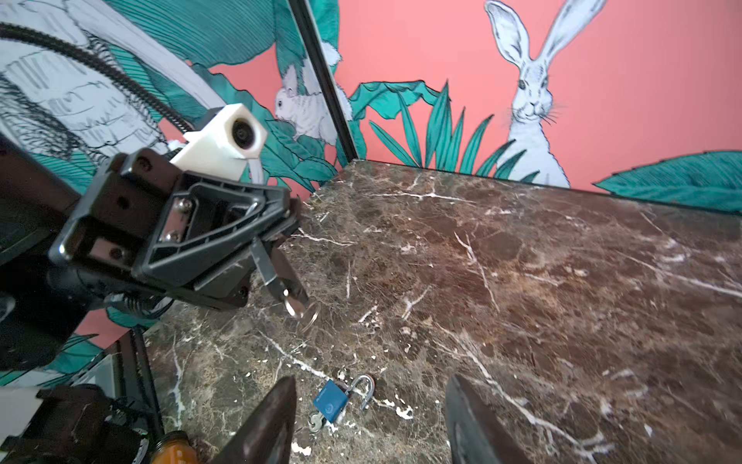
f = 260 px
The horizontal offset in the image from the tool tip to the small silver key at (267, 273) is 47 millimetres to the left.
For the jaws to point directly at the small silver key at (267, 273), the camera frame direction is up.
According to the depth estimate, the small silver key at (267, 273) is 126 millimetres from the camera.
